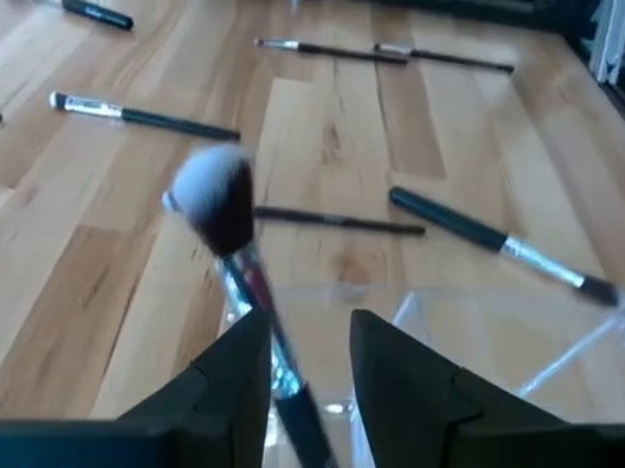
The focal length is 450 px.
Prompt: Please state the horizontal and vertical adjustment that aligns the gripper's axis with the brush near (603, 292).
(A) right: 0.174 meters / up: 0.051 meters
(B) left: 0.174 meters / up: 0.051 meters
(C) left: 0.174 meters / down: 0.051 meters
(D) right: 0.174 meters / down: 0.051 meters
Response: (D) right: 0.174 meters / down: 0.051 meters

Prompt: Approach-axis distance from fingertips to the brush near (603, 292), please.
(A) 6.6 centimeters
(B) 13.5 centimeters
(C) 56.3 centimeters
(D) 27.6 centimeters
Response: (B) 13.5 centimeters

